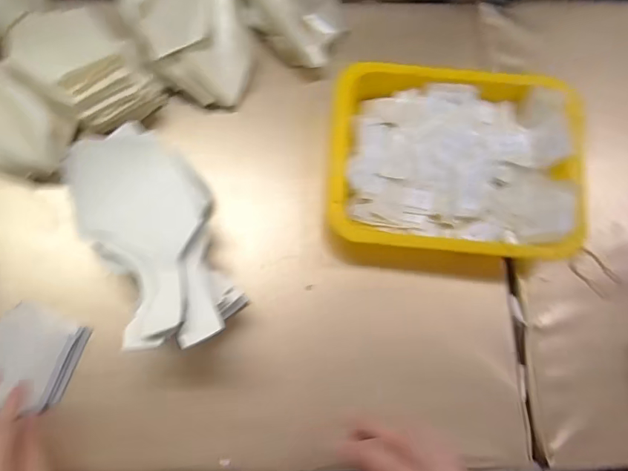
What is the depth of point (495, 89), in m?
0.433
